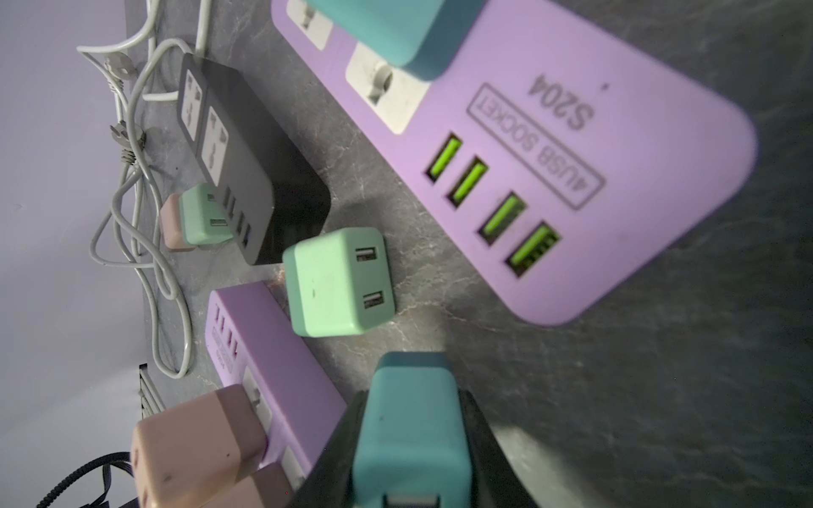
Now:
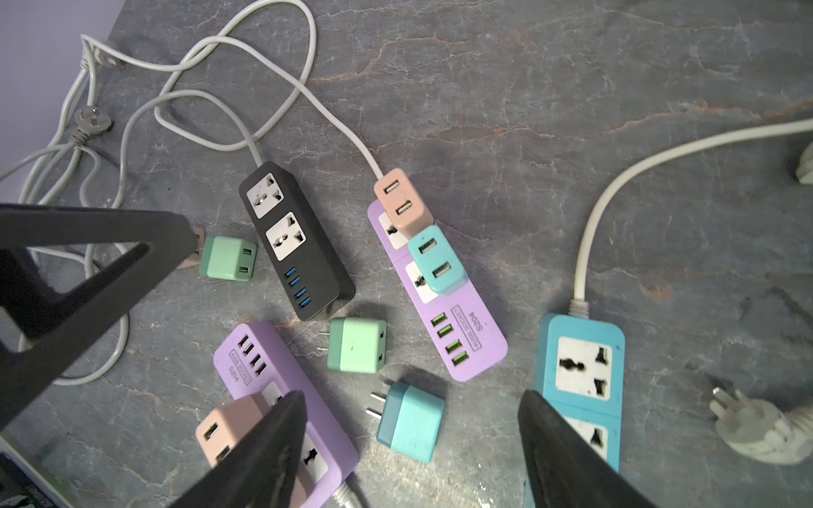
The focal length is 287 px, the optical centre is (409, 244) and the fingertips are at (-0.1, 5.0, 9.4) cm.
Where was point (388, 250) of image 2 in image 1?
[315, 67]
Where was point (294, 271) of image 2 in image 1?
[230, 193]
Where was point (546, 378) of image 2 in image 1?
out of view
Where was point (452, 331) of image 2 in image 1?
[487, 173]
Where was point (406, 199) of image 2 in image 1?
out of view
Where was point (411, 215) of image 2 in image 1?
out of view
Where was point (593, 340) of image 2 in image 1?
out of view
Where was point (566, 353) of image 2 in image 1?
out of view
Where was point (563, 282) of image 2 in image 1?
out of view
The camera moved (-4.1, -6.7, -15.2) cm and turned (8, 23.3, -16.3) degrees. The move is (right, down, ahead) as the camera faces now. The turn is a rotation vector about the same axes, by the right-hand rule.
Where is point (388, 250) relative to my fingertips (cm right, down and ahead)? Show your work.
Match in image 1: (315, 67)
Lens distortion: small
Without the rotation = (315, 67) rotated by (-8, -23.3, 16.3) degrees = (236, 51)
Parallax in y = 51 - 250 = -199 px
Pixels from centre = 51 - 244 = -193 px
Depth = (focal length · move down - pixels from centre · move ahead) / parallax = (287 · (-6.7) - (-193) · (-15.2)) / (-199) = (-1922.9 - 2933.6) / (-199) = -4856.5 / (-199) = 24.4 cm
Right of the camera = (x - centre x) · depth / focal length = (388 - 409) · 24.4 / 287 = -1.8 cm
Down from the camera = (y - centre y) · depth / focal length = (250 - 244) · 24.4 / 287 = 0.5 cm
Offset = (right, down, depth) - fingertips = (-1.8, 0.5, 24.4) - (-0.1, 5.0, 9.4) = (-1.7, -4.5, 15.0) cm
Between the fingers? no
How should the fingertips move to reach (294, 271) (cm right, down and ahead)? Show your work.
Match in image 1: (230, 193)
Lens distortion: small
Without the rotation = (230, 193) rotated by (-8, -23.3, 16.3) degrees = (41, 132)
Parallax in x = 41 - 294 = -253 px
Pixels from centre = 41 - 409 = -368 px
Depth = (focal length · move right - pixels from centre · move ahead) / parallax = (287 · (-4.1) - (-368) · (-15.2)) / (-253) = (-1176.7 - 5593.6) / (-253) = -6770.3 / (-253) = 26.8 cm
Right of the camera ≈ -10.8 cm
Down from the camera ≈ 2.3 cm
Offset = (right, down, depth) - fingertips = (-10.8, 2.3, 26.8) - (-0.1, 5.0, 9.4) = (-10.7, -2.7, 17.4) cm
Between the fingers? no
